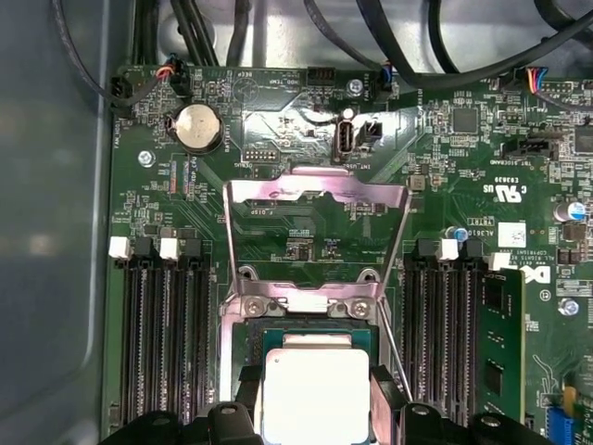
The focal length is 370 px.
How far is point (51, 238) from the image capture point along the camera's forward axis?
0.427 ft

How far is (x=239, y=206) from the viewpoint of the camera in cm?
16.7

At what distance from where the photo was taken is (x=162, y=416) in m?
0.10

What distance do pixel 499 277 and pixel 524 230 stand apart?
3.7 centimetres

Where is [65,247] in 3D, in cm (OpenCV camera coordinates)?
(-8.7, 0.8, 13.8)

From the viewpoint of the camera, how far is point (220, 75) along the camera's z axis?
0.554 ft

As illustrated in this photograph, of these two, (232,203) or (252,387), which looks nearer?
(252,387)

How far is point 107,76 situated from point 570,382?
251 millimetres

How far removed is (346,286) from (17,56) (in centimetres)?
14.1

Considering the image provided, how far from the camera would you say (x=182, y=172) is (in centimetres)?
16.7

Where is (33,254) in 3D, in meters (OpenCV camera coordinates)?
(-0.087, 0.009, 0.121)

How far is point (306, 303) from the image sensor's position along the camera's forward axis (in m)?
0.16

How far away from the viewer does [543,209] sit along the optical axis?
0.17m

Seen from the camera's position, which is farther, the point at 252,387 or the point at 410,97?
the point at 410,97

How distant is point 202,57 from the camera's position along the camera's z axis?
0.18 m

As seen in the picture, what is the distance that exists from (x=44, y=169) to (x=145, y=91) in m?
0.05

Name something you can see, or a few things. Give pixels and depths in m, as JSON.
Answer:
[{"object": "memory module", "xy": [500, 338], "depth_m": 0.145}, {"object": "cpu", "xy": [310, 389], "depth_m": 0.147}]

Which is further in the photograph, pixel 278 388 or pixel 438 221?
pixel 438 221
